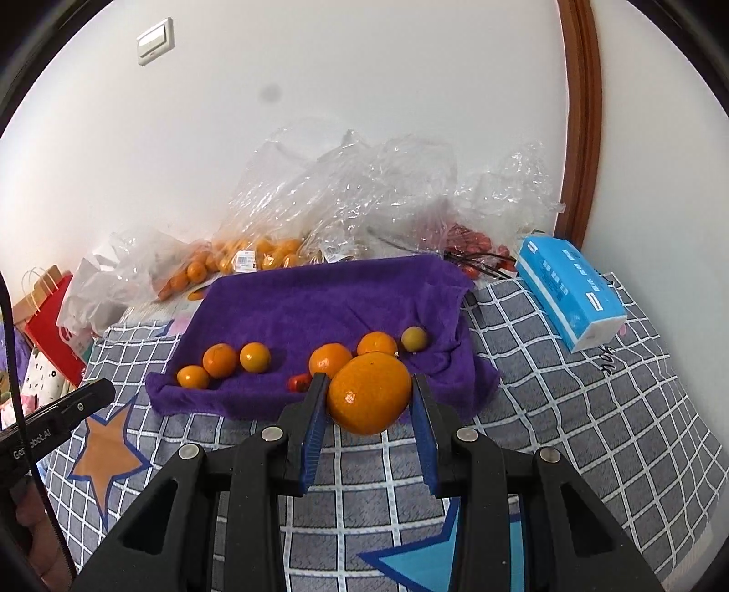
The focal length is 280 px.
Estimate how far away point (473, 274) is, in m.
0.376
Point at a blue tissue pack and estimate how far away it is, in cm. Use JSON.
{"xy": [569, 291], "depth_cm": 25.4}
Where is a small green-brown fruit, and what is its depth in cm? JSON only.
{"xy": [413, 339], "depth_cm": 28.4}
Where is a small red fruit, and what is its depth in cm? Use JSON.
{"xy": [298, 381], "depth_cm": 25.5}
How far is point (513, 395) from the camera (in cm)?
24.0
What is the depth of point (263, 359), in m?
0.282
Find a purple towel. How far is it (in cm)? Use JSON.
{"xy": [319, 301], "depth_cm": 37.0}
